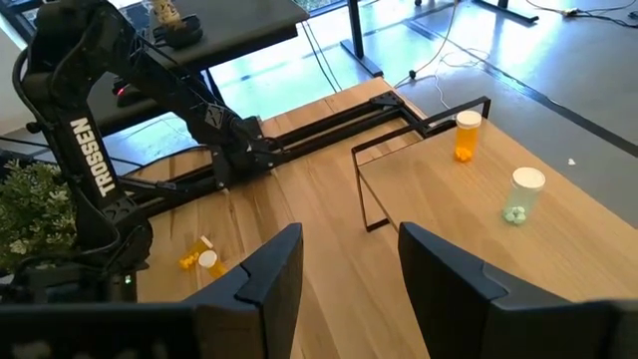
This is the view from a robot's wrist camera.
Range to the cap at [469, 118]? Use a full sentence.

As far as I can tell, the cap at [469, 118] is 0.371 m from the camera.

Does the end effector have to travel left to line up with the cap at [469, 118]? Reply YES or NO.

NO

